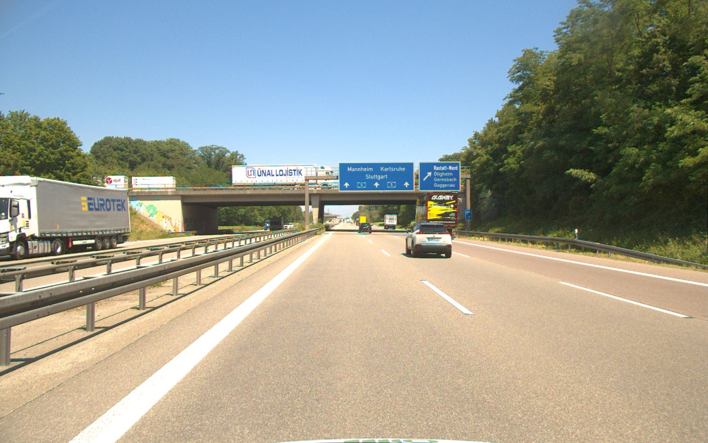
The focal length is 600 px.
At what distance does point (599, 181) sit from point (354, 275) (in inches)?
1120

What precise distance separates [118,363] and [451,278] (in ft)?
37.3

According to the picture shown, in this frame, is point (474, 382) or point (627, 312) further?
point (627, 312)

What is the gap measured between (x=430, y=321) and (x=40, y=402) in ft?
19.0

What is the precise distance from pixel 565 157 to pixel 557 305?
4084cm

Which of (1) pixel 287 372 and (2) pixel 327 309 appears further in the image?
(2) pixel 327 309

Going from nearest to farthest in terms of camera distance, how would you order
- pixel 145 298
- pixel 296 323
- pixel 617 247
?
1. pixel 296 323
2. pixel 145 298
3. pixel 617 247

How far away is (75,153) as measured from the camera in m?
79.5

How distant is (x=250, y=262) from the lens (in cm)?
2223

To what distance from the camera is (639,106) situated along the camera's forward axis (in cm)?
3478

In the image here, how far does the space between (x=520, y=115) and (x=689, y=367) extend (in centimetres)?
7021

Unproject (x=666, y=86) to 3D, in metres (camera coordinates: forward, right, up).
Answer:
(35.49, 18.29, 7.43)

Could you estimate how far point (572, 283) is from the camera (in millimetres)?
15421

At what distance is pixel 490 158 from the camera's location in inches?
2941

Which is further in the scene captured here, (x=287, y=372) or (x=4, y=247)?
(x=4, y=247)

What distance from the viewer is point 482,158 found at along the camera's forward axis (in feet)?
243

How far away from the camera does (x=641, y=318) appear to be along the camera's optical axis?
9903 millimetres

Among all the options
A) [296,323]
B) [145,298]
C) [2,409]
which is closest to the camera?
[2,409]

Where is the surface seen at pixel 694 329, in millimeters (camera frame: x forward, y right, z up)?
(8856, 4977, -1576)

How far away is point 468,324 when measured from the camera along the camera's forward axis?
9044mm

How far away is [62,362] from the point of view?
6.47m

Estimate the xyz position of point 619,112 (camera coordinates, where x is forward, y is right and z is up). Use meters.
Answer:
(35.84, 15.64, 6.07)

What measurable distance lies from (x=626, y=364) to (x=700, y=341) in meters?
2.11
